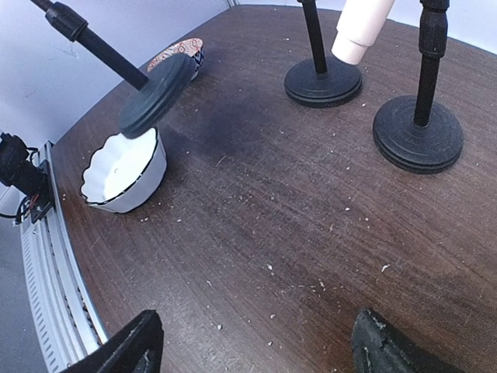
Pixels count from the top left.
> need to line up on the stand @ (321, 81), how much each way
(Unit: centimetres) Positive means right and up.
(9.0, 8.3)
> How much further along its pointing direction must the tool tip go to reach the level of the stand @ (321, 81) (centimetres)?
28.9
